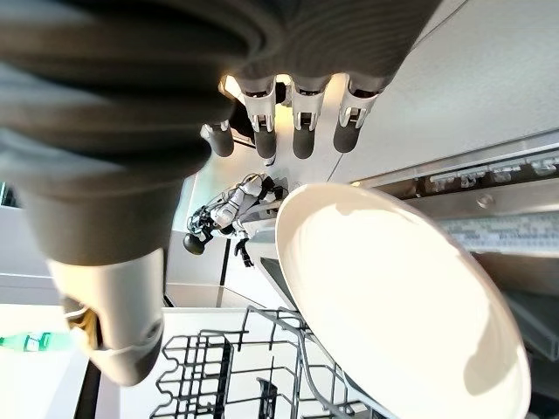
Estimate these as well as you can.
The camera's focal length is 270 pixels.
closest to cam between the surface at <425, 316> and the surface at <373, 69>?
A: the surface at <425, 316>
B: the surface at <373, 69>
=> B
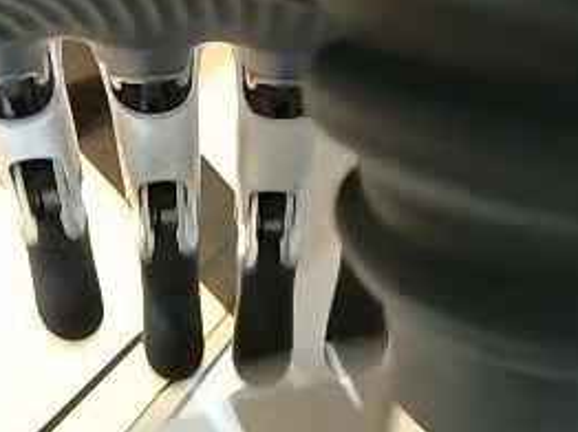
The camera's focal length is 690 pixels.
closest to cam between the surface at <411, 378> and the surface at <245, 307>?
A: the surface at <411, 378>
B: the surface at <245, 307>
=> A
